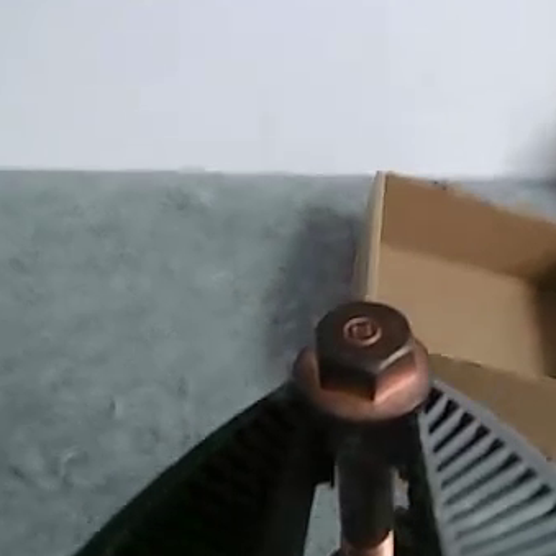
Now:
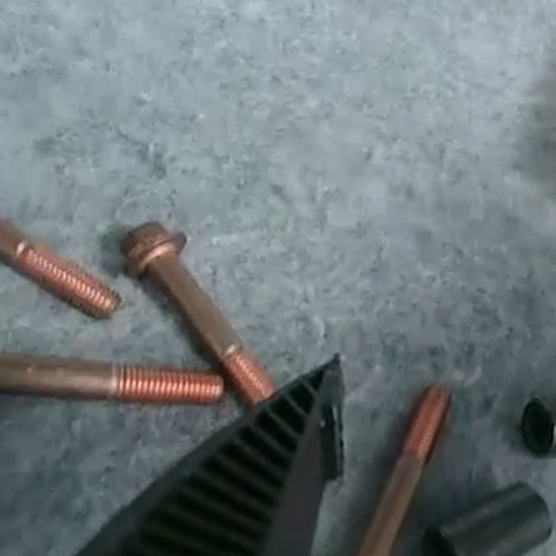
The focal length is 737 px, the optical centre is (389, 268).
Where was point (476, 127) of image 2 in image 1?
[216, 349]
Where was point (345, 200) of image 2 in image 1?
[90, 461]
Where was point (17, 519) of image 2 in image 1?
out of view
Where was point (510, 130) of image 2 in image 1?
[251, 343]
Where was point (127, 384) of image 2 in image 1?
out of view
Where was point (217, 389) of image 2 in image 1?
out of view
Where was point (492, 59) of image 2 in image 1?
[226, 283]
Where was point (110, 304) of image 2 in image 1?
out of view
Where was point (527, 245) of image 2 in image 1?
hidden
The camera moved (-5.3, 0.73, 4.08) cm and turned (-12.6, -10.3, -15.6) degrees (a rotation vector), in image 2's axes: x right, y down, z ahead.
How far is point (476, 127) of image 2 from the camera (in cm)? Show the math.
Same point in image 1: (216, 349)
Lens distortion: small
Without the rotation = (216, 349) rotated by (12.6, 10.3, 15.6) degrees = (357, 157)
Shift in x = 357 - 476 = -119 px
Pixels from centre = 357 - 389 = -32 px
Depth = (focal length × move right - pixels from centre × move ahead) / shift = (737 × (-5.3) - (-32) × 4.08) / (-119) = (-3906.1 - (-130.56)) / (-119) = -3775.54 / (-119) = 31.7 cm
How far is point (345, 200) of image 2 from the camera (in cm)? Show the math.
Same point in image 1: (90, 461)
Lens distortion: small
Without the rotation = (90, 461) rotated by (12.6, 10.3, 15.6) degrees = (223, 227)
Shift in x = 223 - 345 = -122 px
Pixels from centre = 223 - 389 = -166 px
Depth = (focal length × move right - pixels from centre × move ahead) / shift = (737 × (-5.3) - (-166) × 4.08) / (-122) = (-3906.1 - (-677.28)) / (-122) = -3228.82 / (-122) = 26.5 cm
